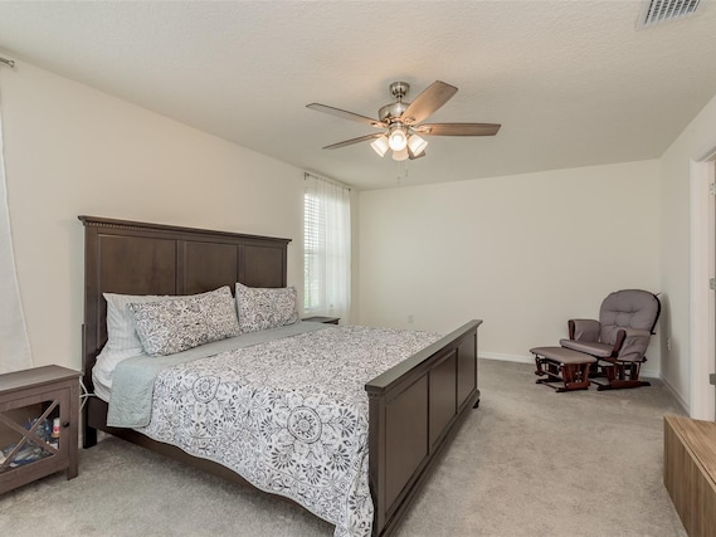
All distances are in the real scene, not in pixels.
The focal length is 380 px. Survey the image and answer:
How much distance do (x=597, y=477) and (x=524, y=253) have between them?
10.6 ft

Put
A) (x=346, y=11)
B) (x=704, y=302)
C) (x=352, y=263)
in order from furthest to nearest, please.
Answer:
(x=352, y=263) > (x=704, y=302) > (x=346, y=11)

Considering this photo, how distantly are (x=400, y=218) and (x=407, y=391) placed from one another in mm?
4203

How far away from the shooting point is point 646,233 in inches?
173

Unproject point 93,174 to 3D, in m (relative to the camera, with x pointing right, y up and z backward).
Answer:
(-1.93, 0.69, -2.81)

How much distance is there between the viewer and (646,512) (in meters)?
1.91

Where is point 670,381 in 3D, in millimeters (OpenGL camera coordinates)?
(3200, -1160, -3829)

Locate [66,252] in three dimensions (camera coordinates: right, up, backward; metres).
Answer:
(-2.01, 0.11, -2.65)

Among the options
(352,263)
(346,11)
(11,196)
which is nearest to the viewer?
(346,11)

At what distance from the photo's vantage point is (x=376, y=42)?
2.09m

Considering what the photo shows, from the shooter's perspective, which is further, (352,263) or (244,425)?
(352,263)

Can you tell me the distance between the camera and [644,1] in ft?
5.75

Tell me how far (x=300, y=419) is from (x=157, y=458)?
1.40m

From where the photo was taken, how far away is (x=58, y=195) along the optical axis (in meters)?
2.62

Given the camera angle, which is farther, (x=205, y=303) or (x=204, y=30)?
(x=205, y=303)

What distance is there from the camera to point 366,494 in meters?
1.60

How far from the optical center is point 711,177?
3.02 m

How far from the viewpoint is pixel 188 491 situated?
2.14 metres

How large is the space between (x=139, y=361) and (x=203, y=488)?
2.90 feet

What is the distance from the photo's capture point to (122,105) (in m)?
2.97

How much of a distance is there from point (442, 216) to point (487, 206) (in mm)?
650

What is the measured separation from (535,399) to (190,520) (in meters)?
3.02

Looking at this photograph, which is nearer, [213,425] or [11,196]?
[213,425]
